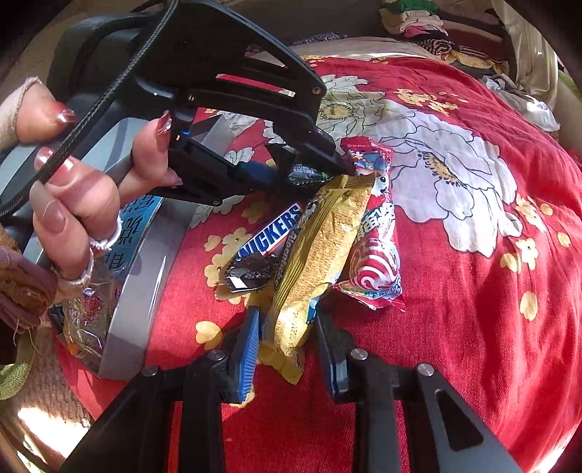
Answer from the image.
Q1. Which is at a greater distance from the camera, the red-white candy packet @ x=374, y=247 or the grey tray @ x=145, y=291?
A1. The grey tray.

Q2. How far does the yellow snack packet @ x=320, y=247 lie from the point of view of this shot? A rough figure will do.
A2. 10 cm.

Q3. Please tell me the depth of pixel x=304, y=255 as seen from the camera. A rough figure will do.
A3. 10 cm.

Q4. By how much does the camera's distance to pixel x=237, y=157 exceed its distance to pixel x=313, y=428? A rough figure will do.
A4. 14 cm.

